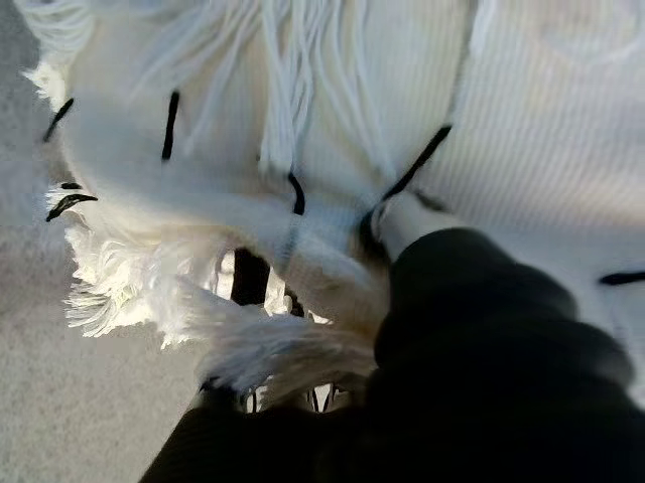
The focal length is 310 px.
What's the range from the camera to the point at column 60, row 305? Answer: The point at column 60, row 305 sits about 246 millimeters away.
